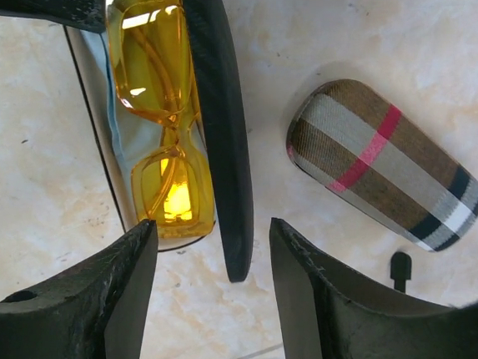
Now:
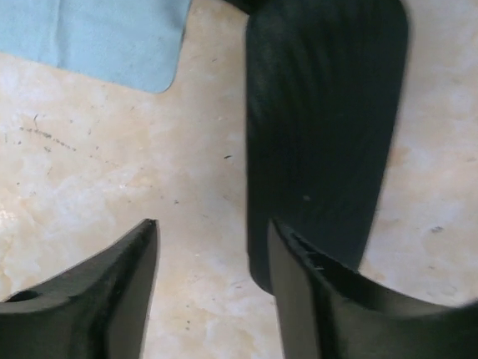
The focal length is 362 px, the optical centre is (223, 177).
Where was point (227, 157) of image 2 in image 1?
[24, 142]
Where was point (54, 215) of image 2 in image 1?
out of view
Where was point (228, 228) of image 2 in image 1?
[40, 207]
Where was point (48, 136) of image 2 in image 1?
out of view
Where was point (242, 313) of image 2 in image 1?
hidden
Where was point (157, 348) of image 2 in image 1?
out of view
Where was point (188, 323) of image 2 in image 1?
hidden
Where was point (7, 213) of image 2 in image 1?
out of view
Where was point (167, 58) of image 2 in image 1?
out of view
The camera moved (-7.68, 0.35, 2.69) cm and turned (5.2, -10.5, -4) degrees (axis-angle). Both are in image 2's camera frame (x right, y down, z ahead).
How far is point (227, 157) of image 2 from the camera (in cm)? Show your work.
Match in image 1: (24, 142)
Lens distortion: small
Without the rotation = (24, 142) rotated by (-5.2, 10.5, 4) degrees = (106, 166)
Parallax in x = 106 - 227 = -121 px
Pixels from centre = 106 - 223 = -117 px
Depth = (focal length * move right - pixels from centre * move ahead) / parallax = (362 * (-7.68) - (-117) * 2.69) / (-121) = (-2780.16 - (-314.73)) / (-121) = -2465.43 / (-121) = 20.4 cm
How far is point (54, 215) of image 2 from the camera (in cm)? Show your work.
Match in image 1: out of view, so can't triangulate
Depth ≈ 21.6 cm
